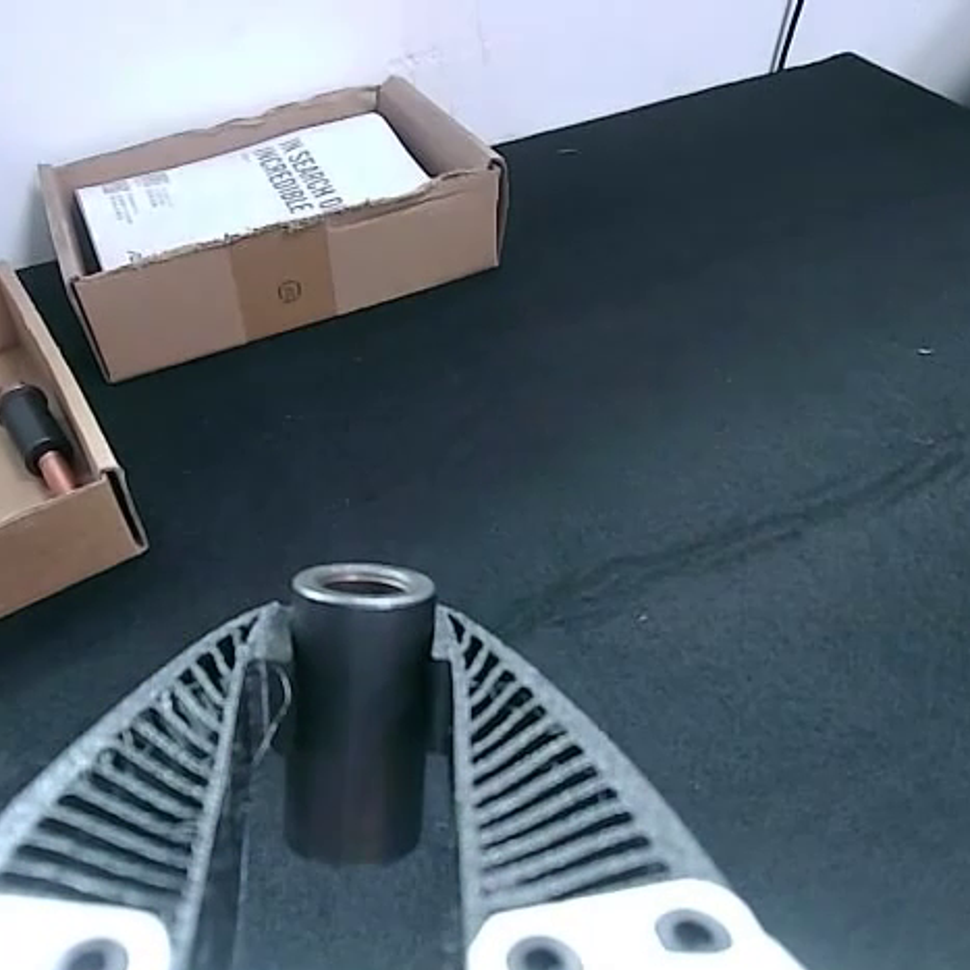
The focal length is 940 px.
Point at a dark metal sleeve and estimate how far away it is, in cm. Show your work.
Location: (362, 617)
Opposite edges: (296, 712), (429, 716)
Size in the image = √((429 − 296)² + (716 − 712)²) = 133 px
Actual size ≈ 1.8 cm
Distance = focal length × actual size ÷ size in the image = 940 × 1.8 ÷ 133 = 12.7 cm
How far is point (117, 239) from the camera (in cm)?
42.1
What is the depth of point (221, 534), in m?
0.35
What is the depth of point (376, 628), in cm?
12.2
